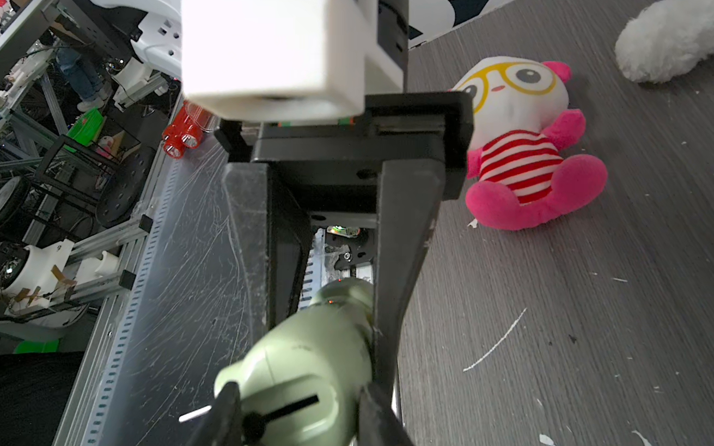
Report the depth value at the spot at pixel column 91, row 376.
59.1 cm
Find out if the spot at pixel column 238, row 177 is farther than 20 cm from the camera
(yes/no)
no
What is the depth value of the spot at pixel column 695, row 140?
37.1 cm
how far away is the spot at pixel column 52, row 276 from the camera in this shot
71.5 cm
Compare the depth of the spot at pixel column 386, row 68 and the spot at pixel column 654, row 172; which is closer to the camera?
the spot at pixel column 386, row 68
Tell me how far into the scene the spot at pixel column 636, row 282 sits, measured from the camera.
34.4 cm
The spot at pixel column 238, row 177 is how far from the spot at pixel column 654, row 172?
39.6 cm
